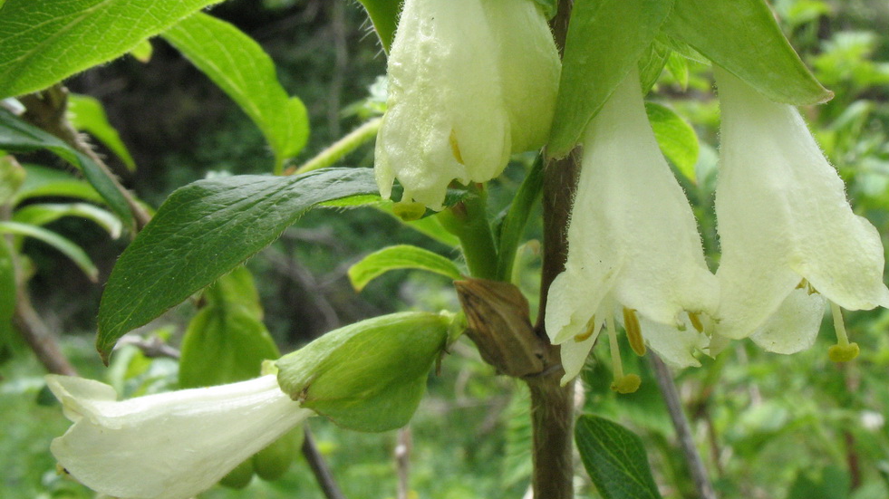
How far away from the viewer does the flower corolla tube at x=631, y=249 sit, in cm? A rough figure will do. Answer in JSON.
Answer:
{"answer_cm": 11}
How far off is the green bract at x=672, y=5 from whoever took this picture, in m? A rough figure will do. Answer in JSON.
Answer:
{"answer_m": 0.11}
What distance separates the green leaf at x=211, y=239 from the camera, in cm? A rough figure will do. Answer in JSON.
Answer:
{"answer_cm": 12}
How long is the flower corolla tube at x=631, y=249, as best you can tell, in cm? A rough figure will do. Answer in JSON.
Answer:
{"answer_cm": 3}
